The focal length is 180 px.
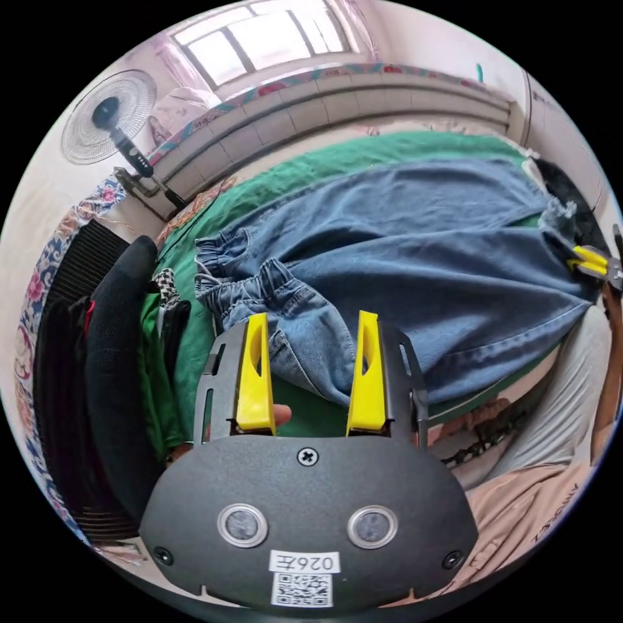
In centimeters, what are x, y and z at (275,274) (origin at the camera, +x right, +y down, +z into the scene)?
(-7.6, -8.7, 35.9)

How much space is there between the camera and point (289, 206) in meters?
0.538

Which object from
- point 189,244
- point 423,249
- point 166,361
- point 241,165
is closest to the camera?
point 423,249

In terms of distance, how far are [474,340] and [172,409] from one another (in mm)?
695

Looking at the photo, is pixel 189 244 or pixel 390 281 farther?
pixel 189 244

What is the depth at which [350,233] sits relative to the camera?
38.7cm

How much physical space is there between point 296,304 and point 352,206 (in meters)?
0.334

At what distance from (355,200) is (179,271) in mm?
735

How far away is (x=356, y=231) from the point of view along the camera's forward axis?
1.260 feet

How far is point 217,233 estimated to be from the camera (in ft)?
2.124

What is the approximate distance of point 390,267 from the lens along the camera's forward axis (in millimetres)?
311

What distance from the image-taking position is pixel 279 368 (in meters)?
0.298

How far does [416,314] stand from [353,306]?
0.116 m

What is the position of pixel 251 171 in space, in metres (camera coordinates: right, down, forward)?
(-0.332, -0.785, 0.767)

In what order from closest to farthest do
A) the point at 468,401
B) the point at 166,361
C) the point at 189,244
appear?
the point at 468,401
the point at 166,361
the point at 189,244

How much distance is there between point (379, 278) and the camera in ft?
1.035

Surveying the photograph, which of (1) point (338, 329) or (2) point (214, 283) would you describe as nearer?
(1) point (338, 329)

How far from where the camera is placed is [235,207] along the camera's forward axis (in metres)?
0.635

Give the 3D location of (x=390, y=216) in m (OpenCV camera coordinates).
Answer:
(0.203, -0.262, 0.407)

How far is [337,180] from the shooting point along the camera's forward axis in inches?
20.83

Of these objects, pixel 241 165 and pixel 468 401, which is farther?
pixel 241 165

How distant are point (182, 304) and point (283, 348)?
0.450m

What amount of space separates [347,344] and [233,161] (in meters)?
1.792
